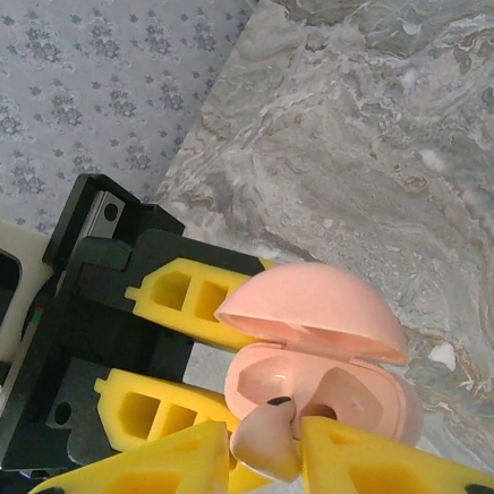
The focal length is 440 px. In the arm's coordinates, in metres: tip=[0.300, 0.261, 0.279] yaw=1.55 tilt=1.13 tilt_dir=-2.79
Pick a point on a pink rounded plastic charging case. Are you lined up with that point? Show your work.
Pink rounded plastic charging case: at (322, 322)
Spot straight below the gripper: (265, 439)
Offset right in the image ~ 0.014 m
Offset up in the image ~ 0.024 m
Image right, in the arm's axes = (cos(yaw), sin(yaw)) = (cos(1.55), sin(1.55)) = (0.021, 1.000)
Image up, in the arm's axes = (-sin(yaw), cos(yaw)) = (-1.000, 0.021)
Move = offset right * image right + offset up * image up = 0.014 * (0.021, 1.000) + 0.024 * (-1.000, 0.021) = (-0.024, 0.015) m
Goal = tip + move = (0.300, 0.261) + (-0.024, 0.015) = (0.276, 0.276) m
Length of the move = sqrt((-0.024)**2 + 0.015**2) = 0.028 m
Lined up (within 0.02 m)? 0.028 >= 0.02, so no
